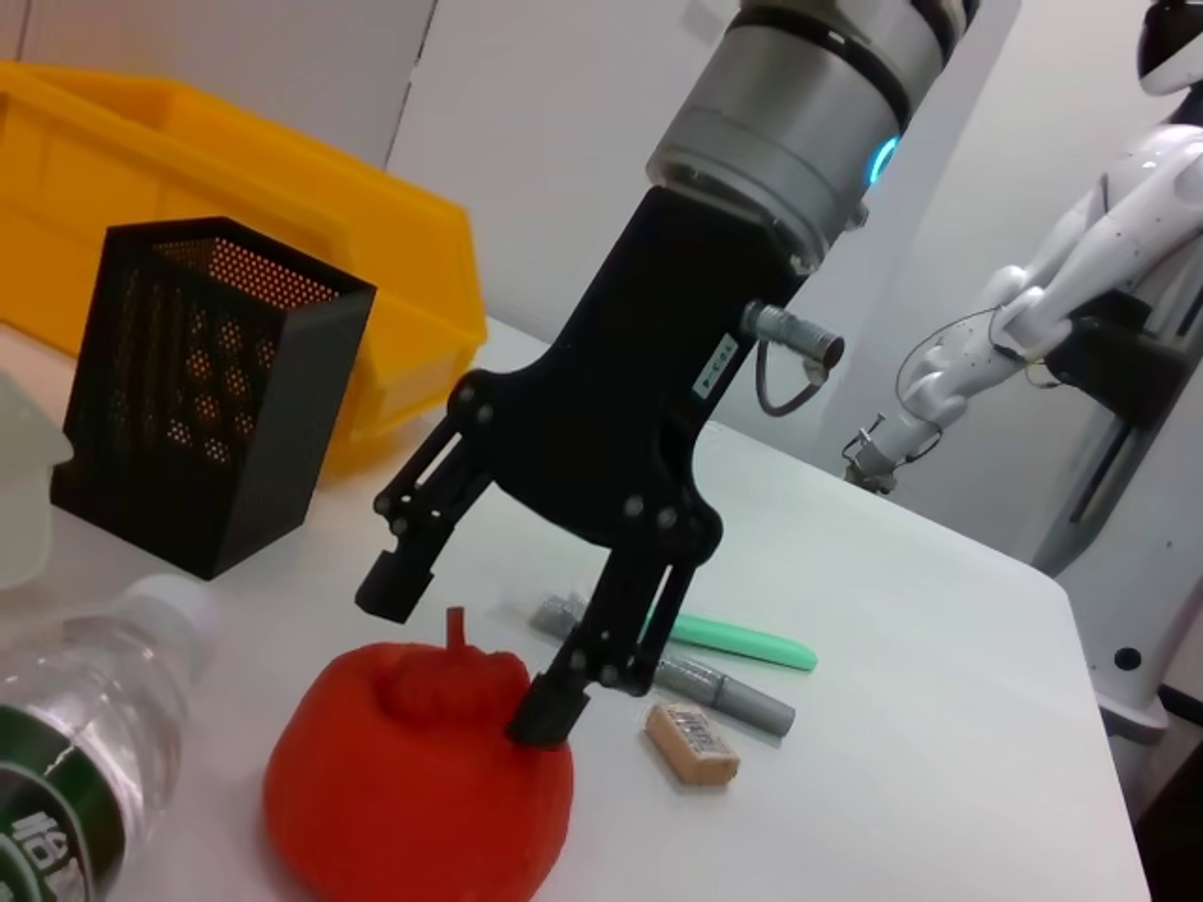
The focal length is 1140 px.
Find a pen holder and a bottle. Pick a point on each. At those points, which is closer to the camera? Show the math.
Pen holder: pixel (222, 337), depth ~ 39.3 cm
Bottle: pixel (94, 686), depth ~ 26.2 cm
Depths: 26.2 < 39.3
Closer: bottle
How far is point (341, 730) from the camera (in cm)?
29.6
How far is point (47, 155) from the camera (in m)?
0.518
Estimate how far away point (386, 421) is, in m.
0.538
